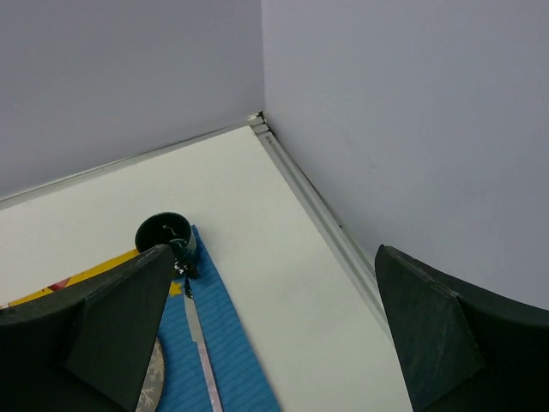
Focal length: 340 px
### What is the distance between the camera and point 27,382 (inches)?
2.6

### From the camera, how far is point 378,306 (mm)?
545

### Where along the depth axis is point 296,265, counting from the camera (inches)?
23.0

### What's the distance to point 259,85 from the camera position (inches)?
29.6

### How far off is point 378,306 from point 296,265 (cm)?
14.9

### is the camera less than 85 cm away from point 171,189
yes

